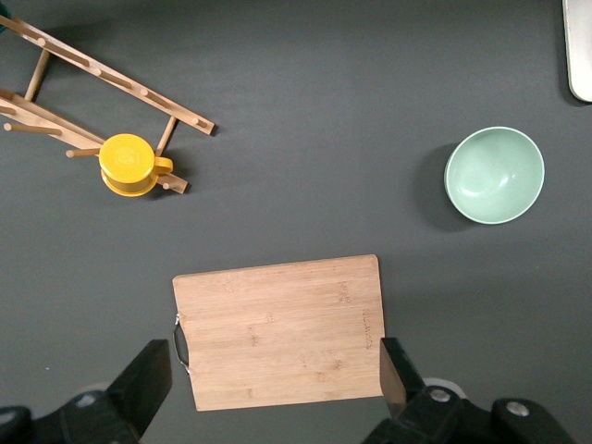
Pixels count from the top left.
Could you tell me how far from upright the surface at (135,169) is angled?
Approx. 64°.
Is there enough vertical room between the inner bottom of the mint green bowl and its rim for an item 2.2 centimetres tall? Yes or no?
Yes.
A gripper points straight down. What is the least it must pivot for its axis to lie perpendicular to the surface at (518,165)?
Approx. 48°.
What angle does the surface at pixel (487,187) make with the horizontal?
Approx. 12°.
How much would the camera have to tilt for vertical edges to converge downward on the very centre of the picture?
Approx. 8°.
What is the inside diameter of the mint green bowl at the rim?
Approx. 12.0 centimetres.
